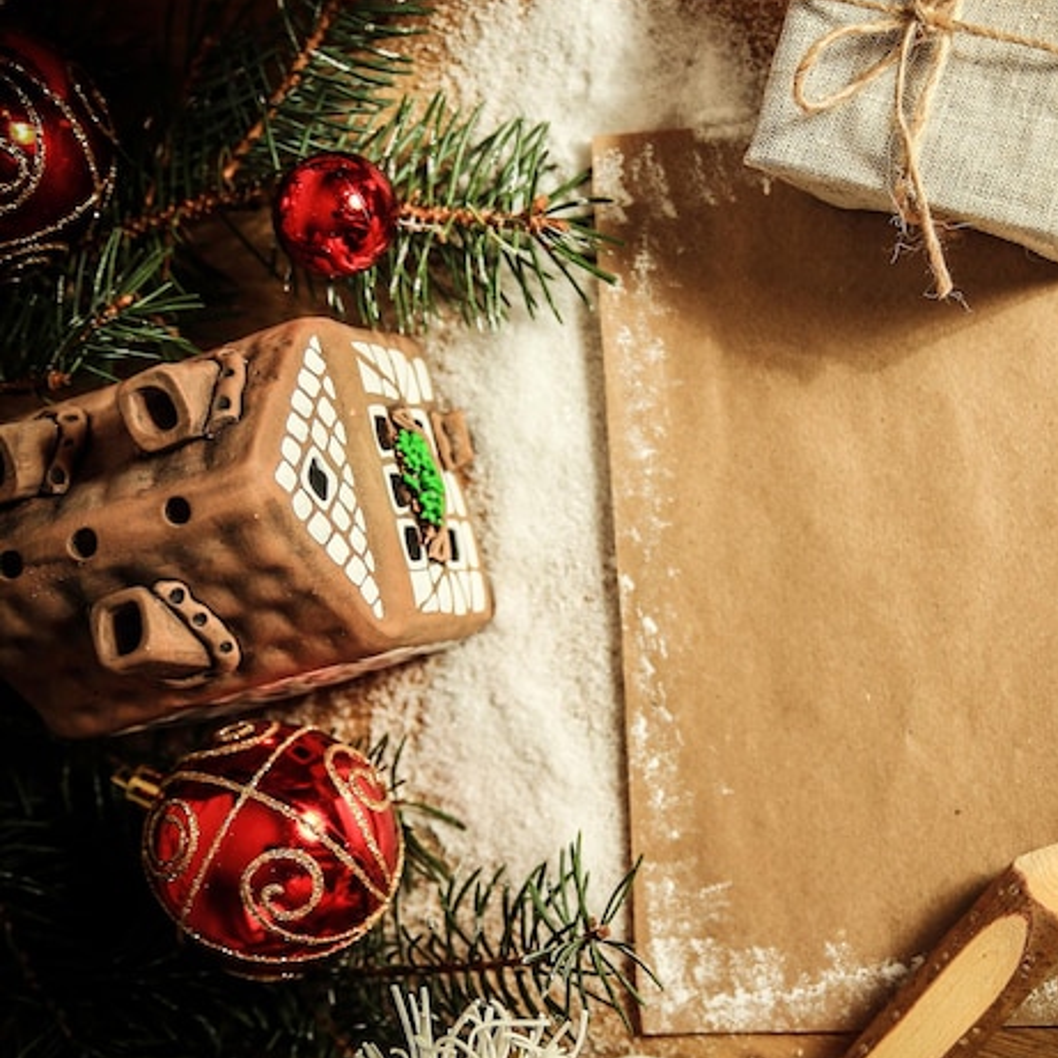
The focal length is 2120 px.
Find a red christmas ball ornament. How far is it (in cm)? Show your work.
Location: (274, 845)
Endpoints: (145, 831), (400, 859)
Size in pixels = √((400 − 145)² + (859 − 831)²) = 257 px
Physical size ≈ 5.7 cm
Depth = focal length × physical size / size in pixels = 2120 × 5.7 / 257 = 47.0 cm
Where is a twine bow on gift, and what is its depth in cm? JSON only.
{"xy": [937, 33], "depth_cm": 48.8}
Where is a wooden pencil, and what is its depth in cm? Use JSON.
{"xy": [951, 1006], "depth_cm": 51.4}
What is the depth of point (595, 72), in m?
0.542
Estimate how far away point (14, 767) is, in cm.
52.8
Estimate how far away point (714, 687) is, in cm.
53.8
